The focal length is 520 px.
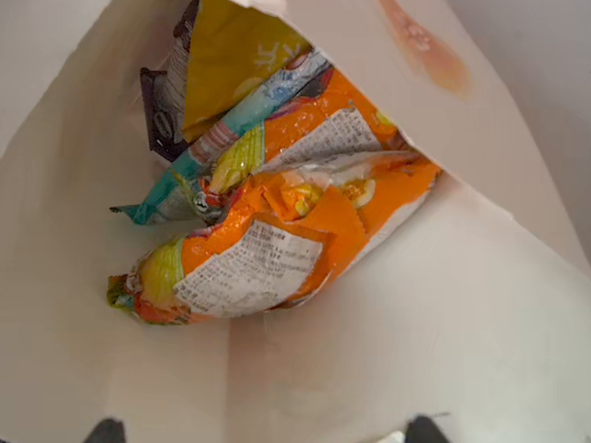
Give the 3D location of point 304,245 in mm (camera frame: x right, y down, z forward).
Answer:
(3, 8, 216)

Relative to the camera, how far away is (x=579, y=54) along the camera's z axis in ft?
0.843

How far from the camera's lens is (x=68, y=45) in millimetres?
135

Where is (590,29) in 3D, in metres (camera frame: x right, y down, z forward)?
(0.145, -0.090, 0.257)

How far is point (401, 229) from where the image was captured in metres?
0.239

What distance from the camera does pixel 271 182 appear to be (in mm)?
210

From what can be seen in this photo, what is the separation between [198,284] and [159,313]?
22 mm

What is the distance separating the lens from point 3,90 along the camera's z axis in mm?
137

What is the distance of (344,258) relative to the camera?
22.4cm

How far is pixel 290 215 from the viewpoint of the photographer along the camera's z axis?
210 mm

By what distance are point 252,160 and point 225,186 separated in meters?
0.017

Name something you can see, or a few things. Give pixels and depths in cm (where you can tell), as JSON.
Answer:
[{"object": "yellow packet", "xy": [232, 57]}, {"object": "teal packet", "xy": [169, 189]}, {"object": "orange packet", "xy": [271, 242], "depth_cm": 21.2}]

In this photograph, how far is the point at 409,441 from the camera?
96mm
